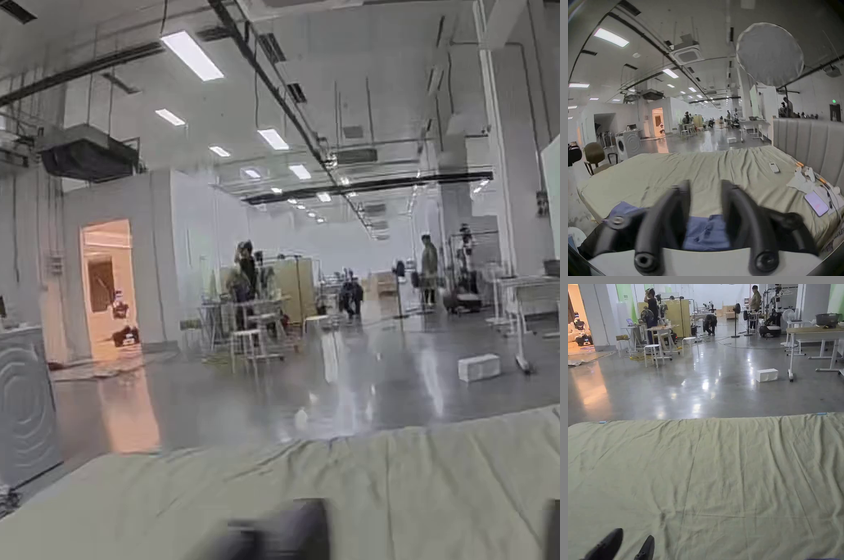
Input: The spot at (445, 354) nearer to the lens than the spot at (308, 492)?
Output: No
Input: Between the spot at (163, 337) and the spot at (445, 354), what's the distance?
Output: 15 feet
Input: Would you say the spot at (261, 389) is behind the spot at (456, 553), depth-wise, from the camera's view?
Output: Yes
Input: At what distance from the camera does the spot at (212, 363) appear?
Output: 21 feet
